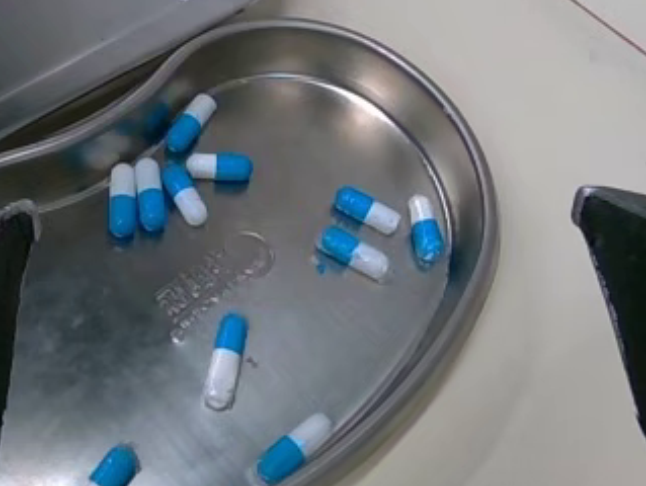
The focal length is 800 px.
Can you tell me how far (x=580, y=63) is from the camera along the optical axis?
283 millimetres

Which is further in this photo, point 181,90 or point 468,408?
point 181,90

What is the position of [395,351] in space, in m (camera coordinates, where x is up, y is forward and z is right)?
(-0.028, 0.211, 0.018)

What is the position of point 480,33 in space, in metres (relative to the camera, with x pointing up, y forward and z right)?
(0.074, 0.280, 0.055)

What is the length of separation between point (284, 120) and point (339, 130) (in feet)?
0.056

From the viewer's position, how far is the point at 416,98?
0.240 metres

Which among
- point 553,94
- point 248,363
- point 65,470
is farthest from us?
point 553,94

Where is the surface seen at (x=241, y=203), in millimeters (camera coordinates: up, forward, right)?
(12, 229, -24)

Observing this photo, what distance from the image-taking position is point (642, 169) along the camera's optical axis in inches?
10.35

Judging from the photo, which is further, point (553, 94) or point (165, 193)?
point (553, 94)

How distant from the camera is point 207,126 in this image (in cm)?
23.7

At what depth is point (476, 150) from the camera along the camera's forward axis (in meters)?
0.229

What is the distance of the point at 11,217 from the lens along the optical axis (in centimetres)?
8.6

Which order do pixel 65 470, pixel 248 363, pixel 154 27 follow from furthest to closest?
1. pixel 154 27
2. pixel 248 363
3. pixel 65 470

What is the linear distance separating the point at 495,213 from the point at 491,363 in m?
0.040

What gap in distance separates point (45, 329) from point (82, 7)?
0.387 feet

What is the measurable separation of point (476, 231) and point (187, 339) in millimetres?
82

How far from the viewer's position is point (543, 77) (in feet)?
0.903

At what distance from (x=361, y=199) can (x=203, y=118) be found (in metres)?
0.053

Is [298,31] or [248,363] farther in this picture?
[298,31]

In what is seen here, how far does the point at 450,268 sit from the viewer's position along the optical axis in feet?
0.730

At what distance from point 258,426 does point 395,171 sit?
0.088 m

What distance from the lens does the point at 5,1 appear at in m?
0.250
